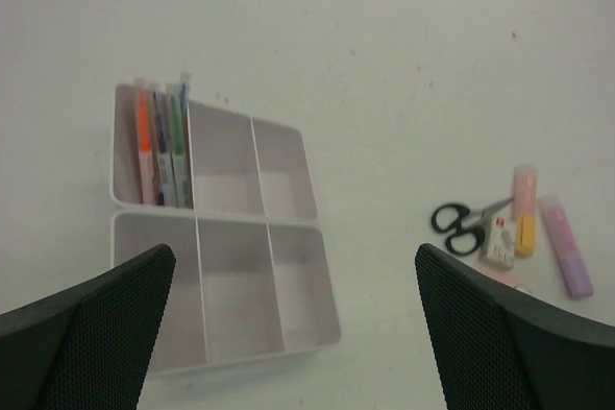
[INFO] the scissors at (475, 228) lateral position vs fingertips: 0.187 meters right
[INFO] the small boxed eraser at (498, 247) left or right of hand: Right
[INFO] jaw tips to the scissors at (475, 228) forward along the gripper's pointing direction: 0.190 meters
